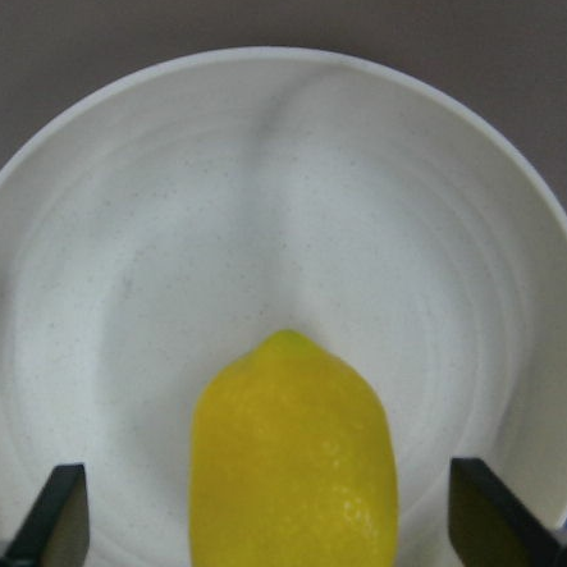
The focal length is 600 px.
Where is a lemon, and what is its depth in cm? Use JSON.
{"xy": [295, 466], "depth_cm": 14.2}
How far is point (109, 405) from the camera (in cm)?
20.1
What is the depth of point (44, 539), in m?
0.112
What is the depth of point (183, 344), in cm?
19.7
